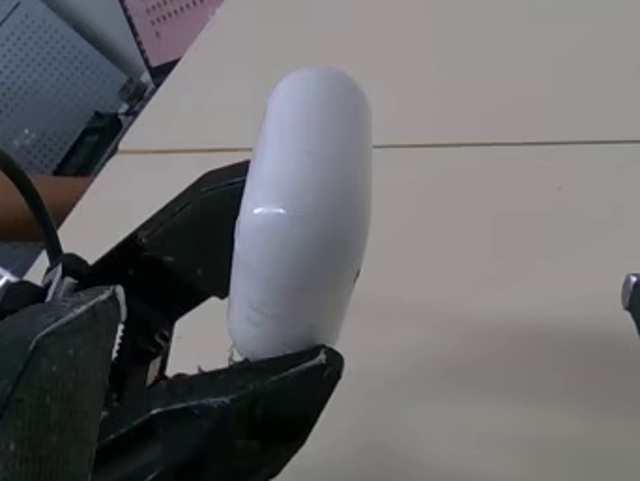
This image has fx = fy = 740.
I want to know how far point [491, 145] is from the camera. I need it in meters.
The depth is 0.358 meters.
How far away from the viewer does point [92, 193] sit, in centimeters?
It's roughly 78.6 centimeters from the lens.
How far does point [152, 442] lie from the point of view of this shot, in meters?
Around 0.124 meters.
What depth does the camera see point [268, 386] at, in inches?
Depth: 4.6 inches.
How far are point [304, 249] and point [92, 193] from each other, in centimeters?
Best guess: 71.5 centimeters.
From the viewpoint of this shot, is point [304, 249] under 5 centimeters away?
no
